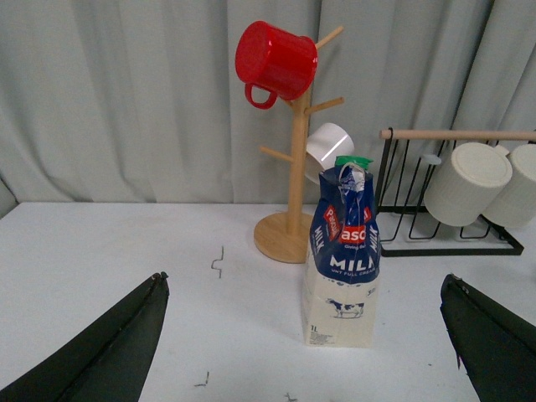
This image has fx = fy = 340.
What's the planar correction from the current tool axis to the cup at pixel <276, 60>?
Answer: Right: 0.001 meters, then up: 0.027 meters.
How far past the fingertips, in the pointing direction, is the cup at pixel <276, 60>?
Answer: 0.298 meters.
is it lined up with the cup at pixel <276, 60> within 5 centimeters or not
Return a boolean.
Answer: True
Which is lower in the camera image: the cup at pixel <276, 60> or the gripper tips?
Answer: The gripper tips.
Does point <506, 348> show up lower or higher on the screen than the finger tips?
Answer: Lower.
